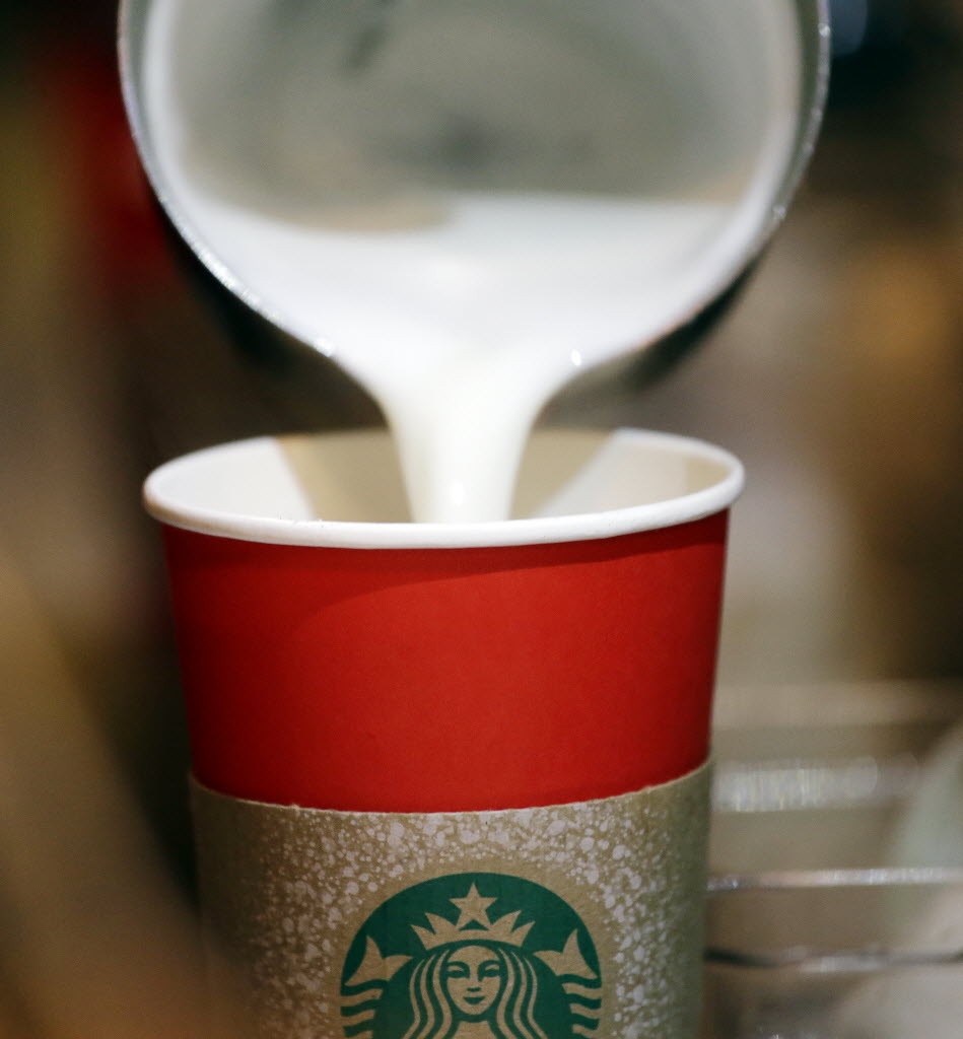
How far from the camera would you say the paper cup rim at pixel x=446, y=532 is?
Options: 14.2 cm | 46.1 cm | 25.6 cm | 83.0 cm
25.6 cm
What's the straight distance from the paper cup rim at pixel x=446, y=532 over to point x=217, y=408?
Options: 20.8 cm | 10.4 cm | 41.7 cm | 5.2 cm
10.4 cm
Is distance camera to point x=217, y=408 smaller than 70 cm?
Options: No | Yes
Yes
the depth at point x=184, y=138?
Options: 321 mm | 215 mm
321 mm
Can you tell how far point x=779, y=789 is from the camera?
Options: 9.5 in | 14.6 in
14.6 in
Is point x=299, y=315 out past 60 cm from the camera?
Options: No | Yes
No
